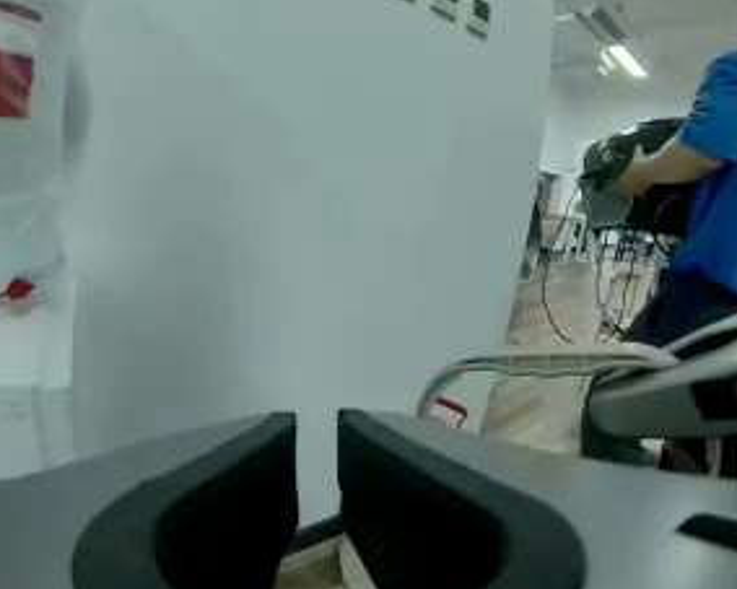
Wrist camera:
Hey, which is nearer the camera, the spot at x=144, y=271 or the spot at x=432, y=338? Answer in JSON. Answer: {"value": "spot at x=144, y=271"}
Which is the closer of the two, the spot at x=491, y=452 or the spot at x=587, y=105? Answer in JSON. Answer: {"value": "spot at x=491, y=452"}
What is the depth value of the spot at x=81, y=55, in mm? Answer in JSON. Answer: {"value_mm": 369}
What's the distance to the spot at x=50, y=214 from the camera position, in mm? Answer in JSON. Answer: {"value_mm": 311}
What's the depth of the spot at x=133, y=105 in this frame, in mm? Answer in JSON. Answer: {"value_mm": 436}
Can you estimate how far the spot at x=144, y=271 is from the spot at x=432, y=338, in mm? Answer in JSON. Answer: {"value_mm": 708}
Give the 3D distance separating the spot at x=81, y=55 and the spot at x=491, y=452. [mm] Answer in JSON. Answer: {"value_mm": 595}
